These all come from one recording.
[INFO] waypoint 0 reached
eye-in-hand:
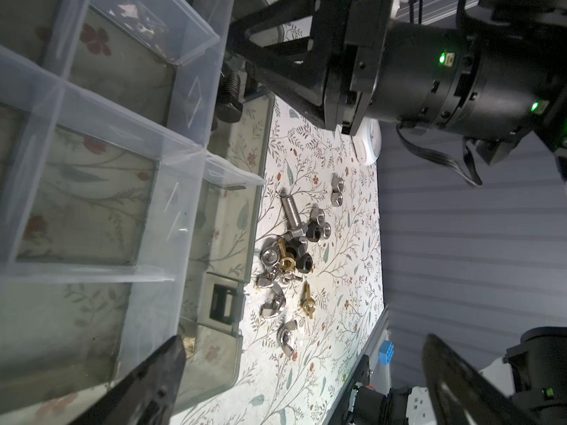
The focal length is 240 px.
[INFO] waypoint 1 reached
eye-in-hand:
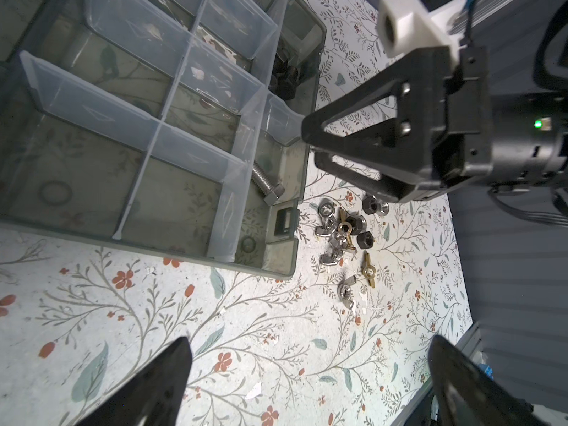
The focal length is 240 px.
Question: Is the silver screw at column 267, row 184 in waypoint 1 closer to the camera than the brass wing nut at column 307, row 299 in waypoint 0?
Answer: Yes

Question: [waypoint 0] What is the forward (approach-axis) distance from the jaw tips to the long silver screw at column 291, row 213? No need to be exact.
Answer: 213 mm

